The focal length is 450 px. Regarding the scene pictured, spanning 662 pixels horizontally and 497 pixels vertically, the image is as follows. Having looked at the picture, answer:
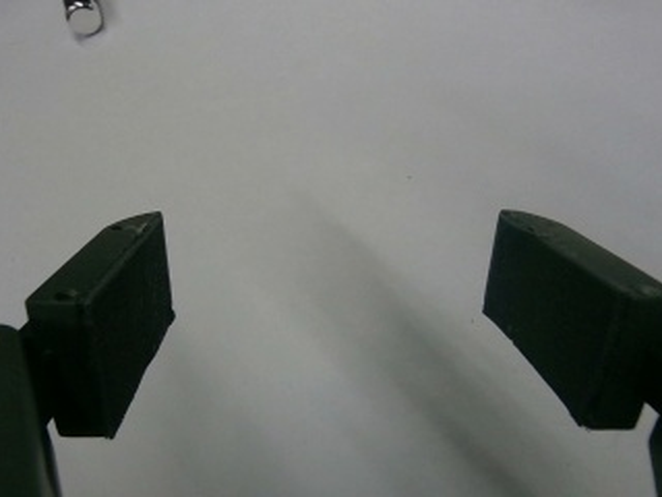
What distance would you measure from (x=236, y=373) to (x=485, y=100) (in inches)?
5.53

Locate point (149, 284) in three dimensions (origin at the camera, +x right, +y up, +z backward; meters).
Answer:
(-0.037, -0.007, -0.090)

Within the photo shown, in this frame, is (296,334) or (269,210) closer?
(296,334)

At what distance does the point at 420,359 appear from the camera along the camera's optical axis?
14.2cm

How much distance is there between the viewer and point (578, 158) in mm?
164

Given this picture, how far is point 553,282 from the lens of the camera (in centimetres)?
8.7

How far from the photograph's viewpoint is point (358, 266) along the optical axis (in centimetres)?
15.9

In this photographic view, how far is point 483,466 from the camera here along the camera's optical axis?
12.6cm

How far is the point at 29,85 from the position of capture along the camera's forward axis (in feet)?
0.783

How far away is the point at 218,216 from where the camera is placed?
0.178m

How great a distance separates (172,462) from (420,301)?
95 millimetres

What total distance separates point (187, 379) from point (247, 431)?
2.8cm

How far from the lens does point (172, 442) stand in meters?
0.142

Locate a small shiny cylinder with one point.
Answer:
(83, 19)

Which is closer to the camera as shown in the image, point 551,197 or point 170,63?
point 551,197

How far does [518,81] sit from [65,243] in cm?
19.9

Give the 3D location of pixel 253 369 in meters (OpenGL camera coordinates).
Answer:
(-0.026, -0.040, -0.148)
